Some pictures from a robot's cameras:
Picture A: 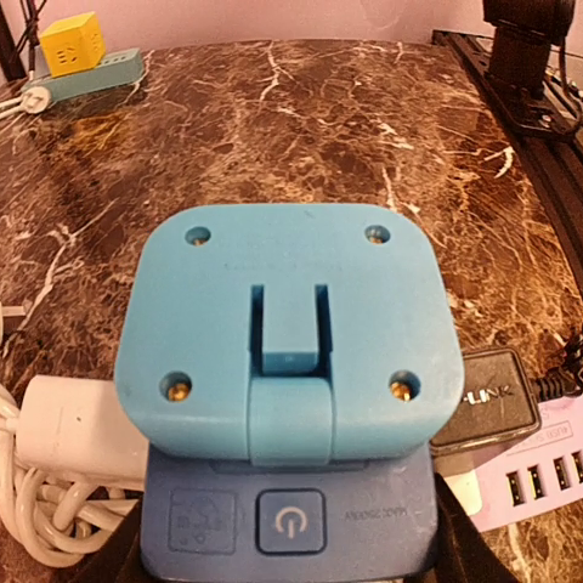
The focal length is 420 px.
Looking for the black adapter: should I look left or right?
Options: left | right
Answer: right
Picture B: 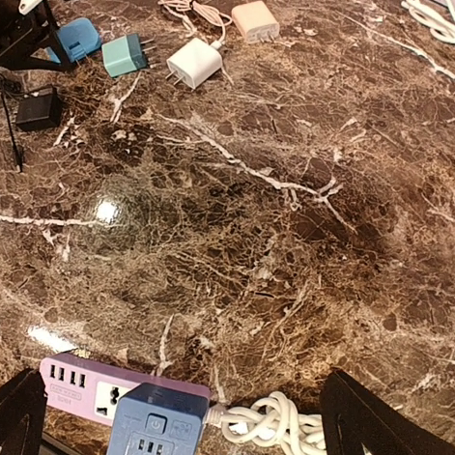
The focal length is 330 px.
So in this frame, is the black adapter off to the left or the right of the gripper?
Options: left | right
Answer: left
